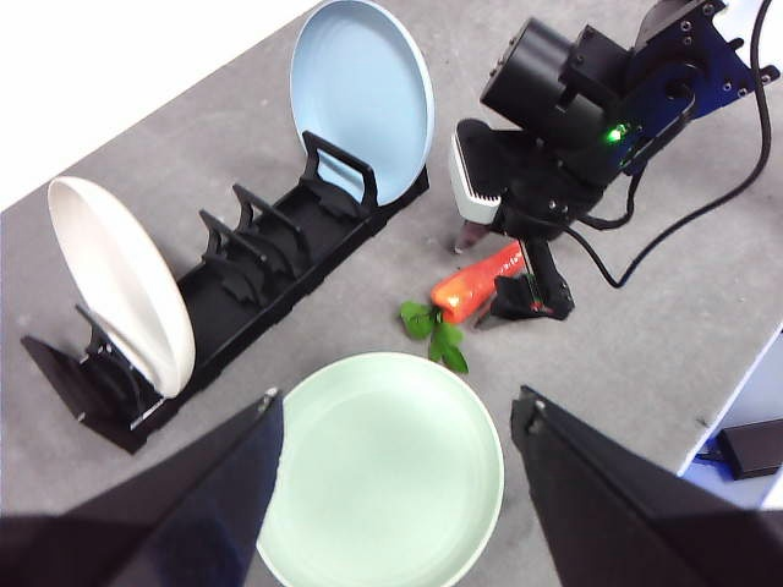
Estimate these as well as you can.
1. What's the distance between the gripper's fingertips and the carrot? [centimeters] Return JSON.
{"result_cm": 37.9}
